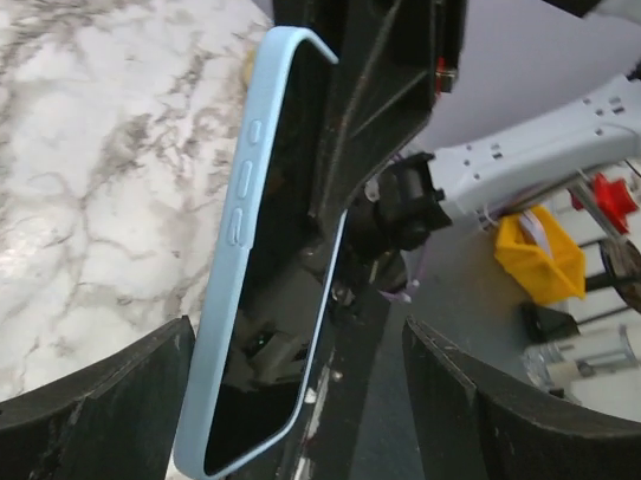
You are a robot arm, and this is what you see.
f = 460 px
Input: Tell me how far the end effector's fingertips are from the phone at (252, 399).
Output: approx 0.031 m
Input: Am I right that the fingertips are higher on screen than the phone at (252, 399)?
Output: yes
